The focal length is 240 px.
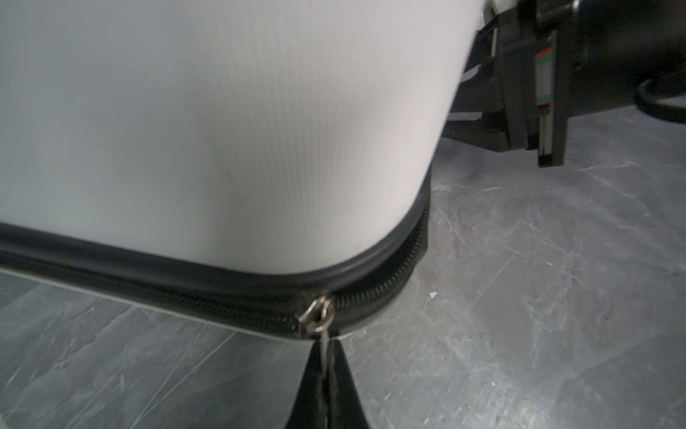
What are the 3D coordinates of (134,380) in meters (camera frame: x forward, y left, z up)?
(0.172, 0.142, -0.109)

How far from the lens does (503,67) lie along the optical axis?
121mm

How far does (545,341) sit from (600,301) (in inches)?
2.28

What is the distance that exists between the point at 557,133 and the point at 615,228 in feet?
0.458

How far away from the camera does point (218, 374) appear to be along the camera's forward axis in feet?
0.558

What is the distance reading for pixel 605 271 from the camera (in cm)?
19.4

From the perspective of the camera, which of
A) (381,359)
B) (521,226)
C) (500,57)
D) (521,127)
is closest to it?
(500,57)

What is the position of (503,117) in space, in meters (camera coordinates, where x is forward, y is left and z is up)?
(0.151, -0.108, 0.059)

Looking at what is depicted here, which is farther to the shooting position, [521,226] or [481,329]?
[521,226]

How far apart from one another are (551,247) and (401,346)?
15.7 cm

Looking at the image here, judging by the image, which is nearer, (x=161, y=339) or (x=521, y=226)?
(x=161, y=339)

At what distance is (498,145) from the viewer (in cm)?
16.5

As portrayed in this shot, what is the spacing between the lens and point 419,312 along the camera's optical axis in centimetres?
18.5

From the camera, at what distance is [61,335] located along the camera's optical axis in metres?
0.191

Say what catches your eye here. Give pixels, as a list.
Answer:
- zipper band (186, 297)

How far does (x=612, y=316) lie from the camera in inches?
6.97

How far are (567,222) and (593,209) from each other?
32 mm

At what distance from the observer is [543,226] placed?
0.715 ft
